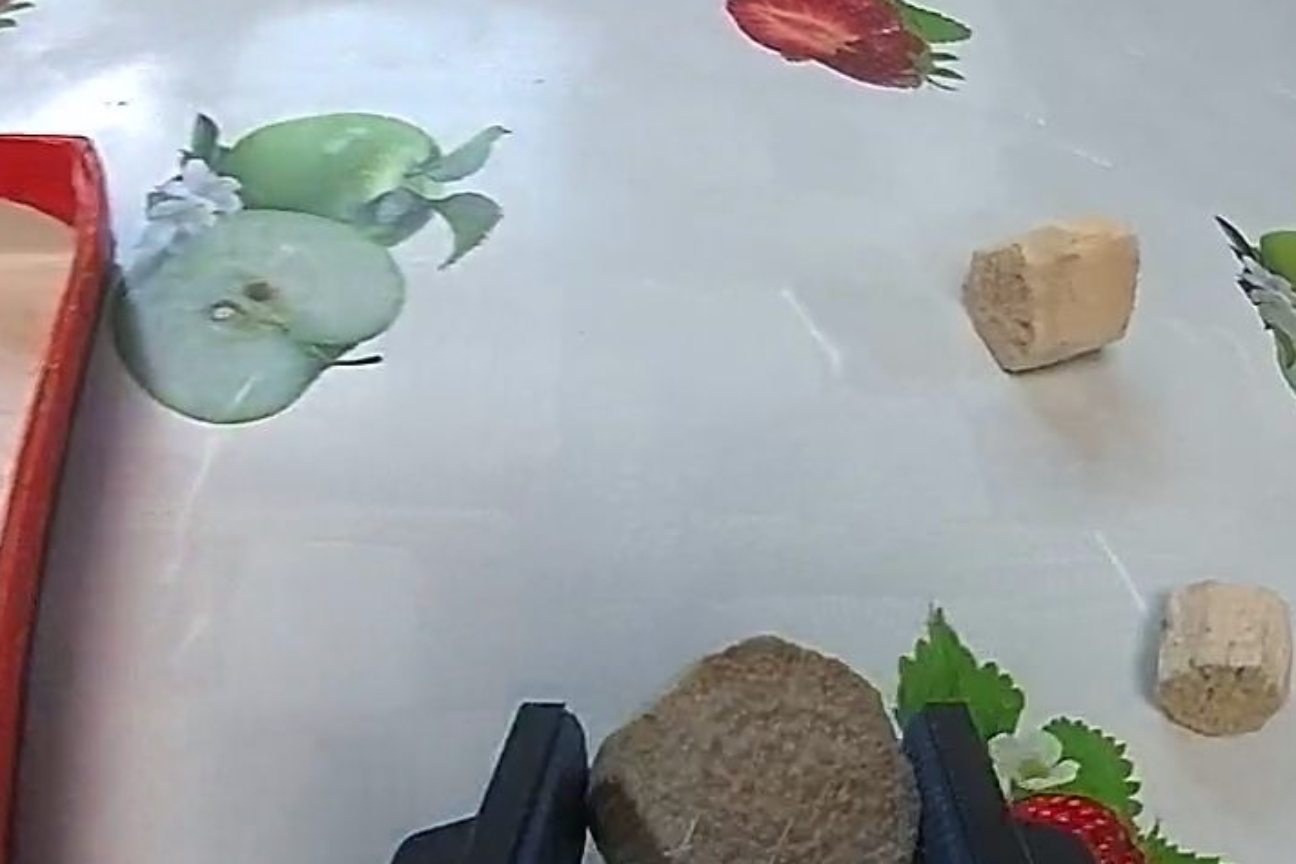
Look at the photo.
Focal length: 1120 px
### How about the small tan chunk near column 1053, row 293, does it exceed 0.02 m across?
Yes

